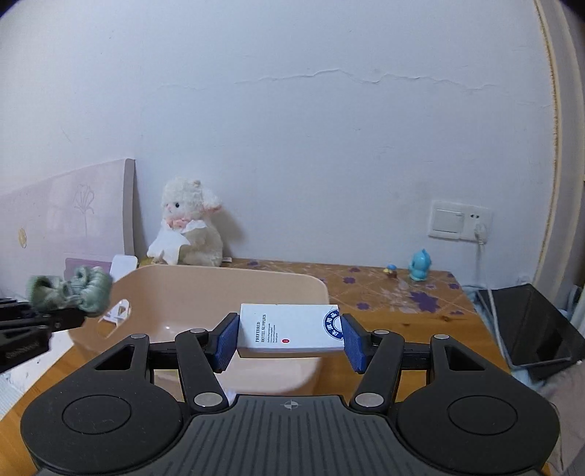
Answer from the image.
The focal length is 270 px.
the wooden table @ x=420, y=323 vs the white plush lamb @ x=192, y=226, which is further away That would be the white plush lamb.
Does the scrunchie @ x=69, y=289 appear deeper in the image than the spot at x=354, y=159? No.
Based on this photo, what's the distance between the wall socket @ x=461, y=220 and the scrunchie @ x=69, y=289? Around 72.9 cm.
What is the Euclidean distance between the white plush lamb @ x=192, y=226 and the wooden table @ x=420, y=323? I get 49.4 cm.
At what distance from the camera does the spot at x=91, y=249 appear? It's about 68.3 cm away.
Let me know whether the basket @ x=219, y=289 is farther from the camera than 25 cm. Yes.
Please compute the straight-line distance between the basket @ x=219, y=289 and the blue figurine @ x=420, y=265. approx 42.8 cm
